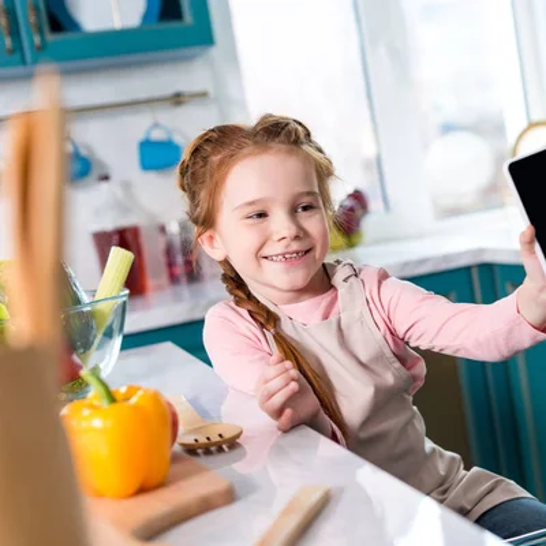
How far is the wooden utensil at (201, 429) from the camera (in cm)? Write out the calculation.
Edges: (171, 401), (240, 437)
Actual size ≈ 9.0 cm
Size in pixels = √((240 - 171)² + (437 - 401)²) = 78 px
Focal length ≈ 970 px
Depth = focal length · actual size / size in pixels = 970 · 9.0 / 78 = 111.9 cm
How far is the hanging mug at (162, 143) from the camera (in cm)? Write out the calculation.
Edges: (157, 122), (157, 171)
Actual size ≈ 14.9 cm
Size in pixels = 171 - 122 = 49 px
Depth = focal length · actual size / size in pixels = 970 · 14.9 / 49 = 295.0 cm
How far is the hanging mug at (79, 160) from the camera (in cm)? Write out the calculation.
Edges: (72, 138), (72, 181)
Actual size ≈ 12.8 cm
Size in pixels = 181 - 138 = 43 px
Depth = focal length · actual size / size in pixels = 970 · 12.8 / 43 = 288.7 cm
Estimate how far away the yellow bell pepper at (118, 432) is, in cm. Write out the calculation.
Edges: (94, 367), (94, 496)
Actual size ≈ 12.4 cm
Size in pixels = 496 - 367 = 129 px
Depth = focal length · actual size / size in pixels = 970 · 12.4 / 129 = 93.2 cm
